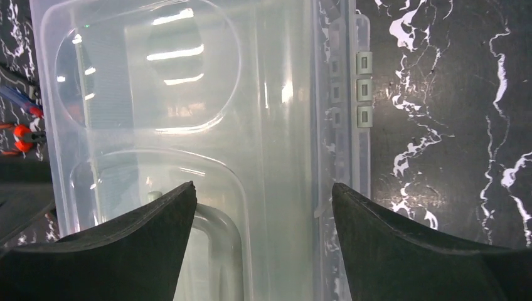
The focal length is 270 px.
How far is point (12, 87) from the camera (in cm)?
48.9
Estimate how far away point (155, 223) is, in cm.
9.5
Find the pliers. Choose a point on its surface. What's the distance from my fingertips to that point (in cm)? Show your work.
Where the fingertips would meet: at (263, 188), depth: about 14.9 cm
Pliers: at (26, 137), depth: about 49.4 cm
Ahead = object depth - fingertip depth = 49.4 - 14.9 = 34.5 cm
Right of the fingertips: about -43.9 cm
Down from the fingertips: about -4.8 cm
Straight-line distance = sqrt(ahead^2 + right^2 + down^2) = sqrt(34.5^2 + (-43.9)^2 + (-4.8)^2) = 56.0 cm
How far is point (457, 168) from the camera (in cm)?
30.0
